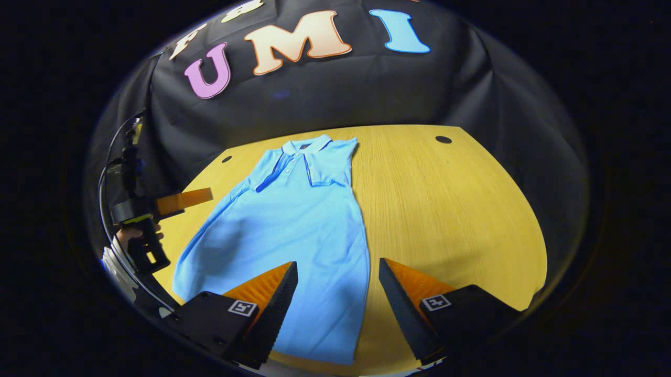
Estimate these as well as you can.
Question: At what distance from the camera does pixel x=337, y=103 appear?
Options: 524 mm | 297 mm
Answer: 524 mm

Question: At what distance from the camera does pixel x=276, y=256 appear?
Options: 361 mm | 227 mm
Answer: 227 mm

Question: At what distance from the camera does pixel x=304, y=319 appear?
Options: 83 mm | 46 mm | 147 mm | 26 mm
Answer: 147 mm

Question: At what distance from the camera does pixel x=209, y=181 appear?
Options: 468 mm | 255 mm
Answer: 468 mm

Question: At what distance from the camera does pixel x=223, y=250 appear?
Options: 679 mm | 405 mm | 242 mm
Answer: 242 mm

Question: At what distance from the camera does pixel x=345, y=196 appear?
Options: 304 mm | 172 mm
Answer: 304 mm

